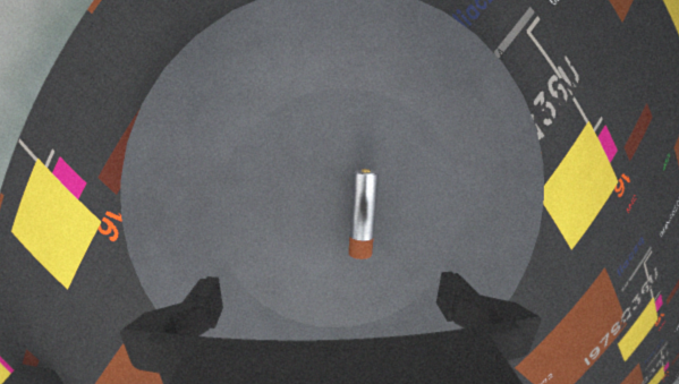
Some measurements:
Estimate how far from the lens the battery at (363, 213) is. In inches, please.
around 7.2 inches

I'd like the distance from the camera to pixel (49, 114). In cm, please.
around 16.0 centimetres

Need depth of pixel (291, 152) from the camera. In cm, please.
around 18.4 centimetres

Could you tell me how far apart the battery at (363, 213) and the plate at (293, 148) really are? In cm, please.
around 5.3 centimetres

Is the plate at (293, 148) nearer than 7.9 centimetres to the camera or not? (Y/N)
N

